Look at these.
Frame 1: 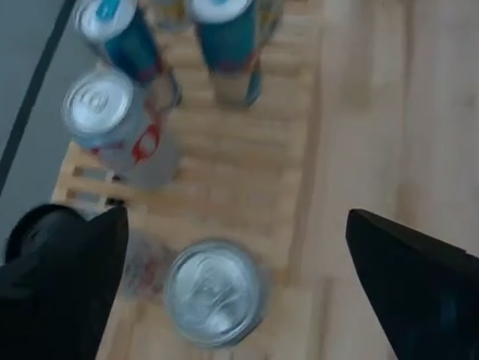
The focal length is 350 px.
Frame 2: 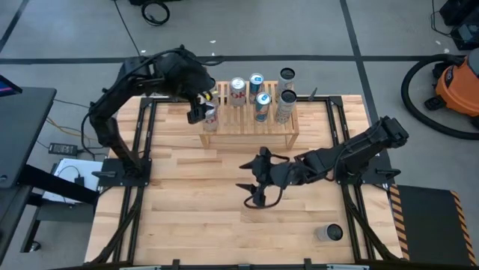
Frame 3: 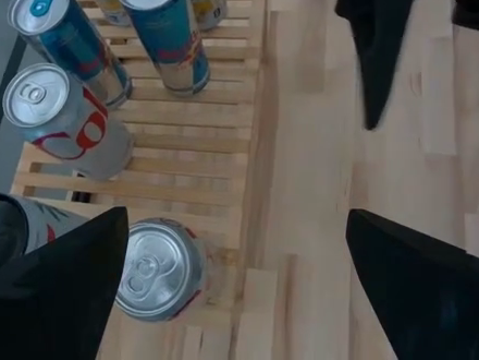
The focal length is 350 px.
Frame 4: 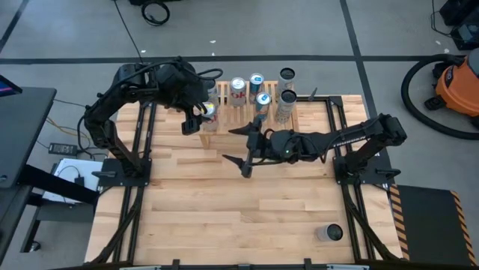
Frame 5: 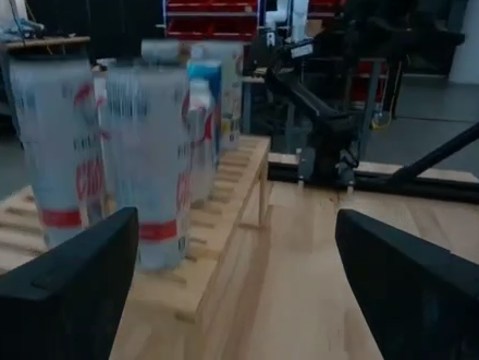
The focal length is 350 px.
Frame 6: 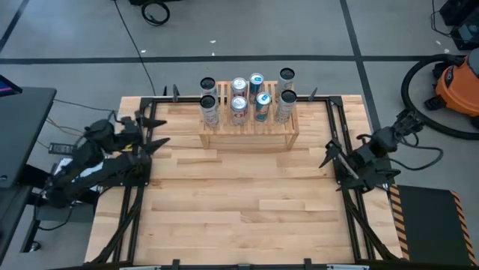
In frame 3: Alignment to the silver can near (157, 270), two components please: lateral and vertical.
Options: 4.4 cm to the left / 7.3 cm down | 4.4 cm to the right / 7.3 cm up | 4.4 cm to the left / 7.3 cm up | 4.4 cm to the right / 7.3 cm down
4.4 cm to the left / 7.3 cm down

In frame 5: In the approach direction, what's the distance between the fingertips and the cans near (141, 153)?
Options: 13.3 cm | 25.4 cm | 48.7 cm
13.3 cm

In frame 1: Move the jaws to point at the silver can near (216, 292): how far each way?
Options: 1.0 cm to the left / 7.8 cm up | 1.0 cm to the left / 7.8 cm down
1.0 cm to the left / 7.8 cm down

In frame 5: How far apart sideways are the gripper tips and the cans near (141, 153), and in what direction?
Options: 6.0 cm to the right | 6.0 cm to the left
6.0 cm to the left

